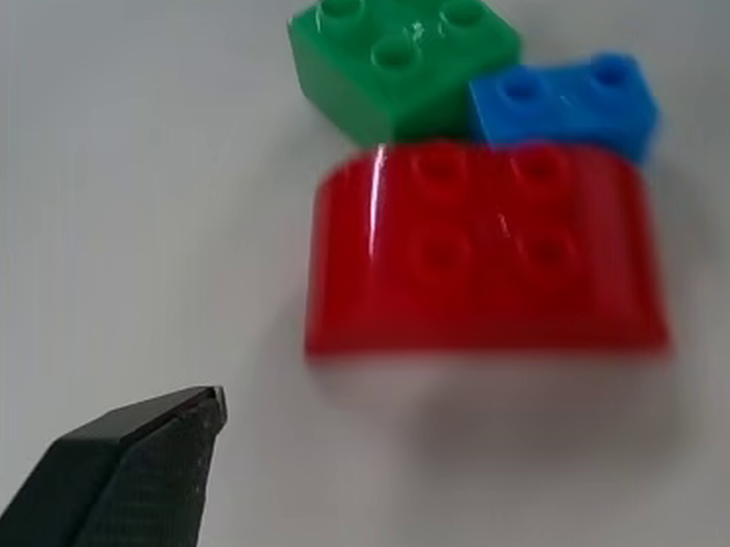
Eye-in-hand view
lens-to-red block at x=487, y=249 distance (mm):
127
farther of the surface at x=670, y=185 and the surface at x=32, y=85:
surface at x=32, y=85
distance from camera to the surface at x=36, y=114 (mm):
184
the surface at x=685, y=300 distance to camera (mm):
139
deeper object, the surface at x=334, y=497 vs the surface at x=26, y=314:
surface at x=26, y=314
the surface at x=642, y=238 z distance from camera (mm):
133
